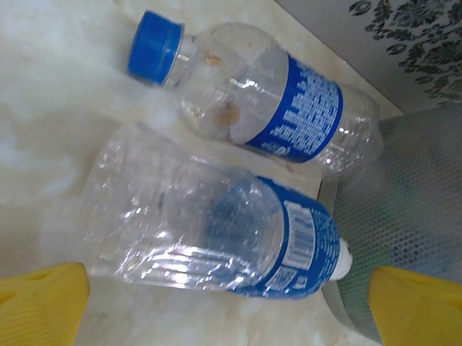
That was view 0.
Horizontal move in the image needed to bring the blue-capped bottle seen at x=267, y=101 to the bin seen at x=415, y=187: right.
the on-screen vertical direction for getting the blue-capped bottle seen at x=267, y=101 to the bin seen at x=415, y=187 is down
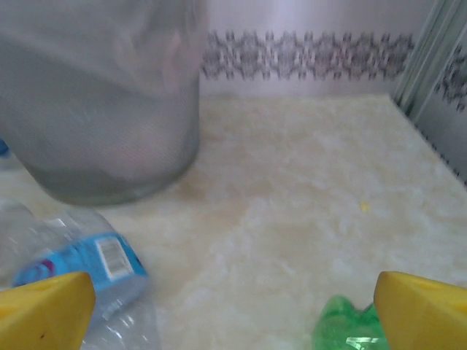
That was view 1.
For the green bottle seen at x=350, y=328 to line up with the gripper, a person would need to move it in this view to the left.
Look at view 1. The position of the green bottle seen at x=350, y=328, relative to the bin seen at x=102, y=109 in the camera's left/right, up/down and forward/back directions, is 7.1 inches right, 5.9 inches down and 2.2 inches back.
